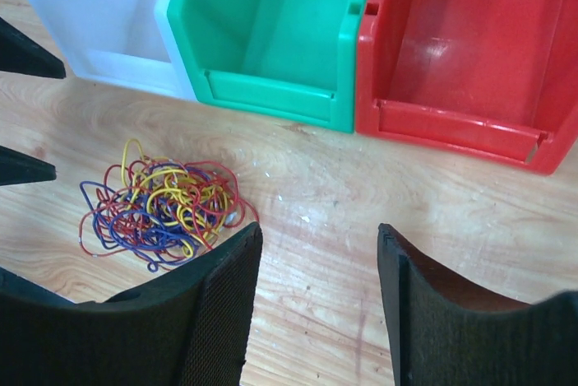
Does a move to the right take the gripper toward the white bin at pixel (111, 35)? no
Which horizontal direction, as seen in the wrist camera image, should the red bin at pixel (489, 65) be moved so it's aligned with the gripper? left
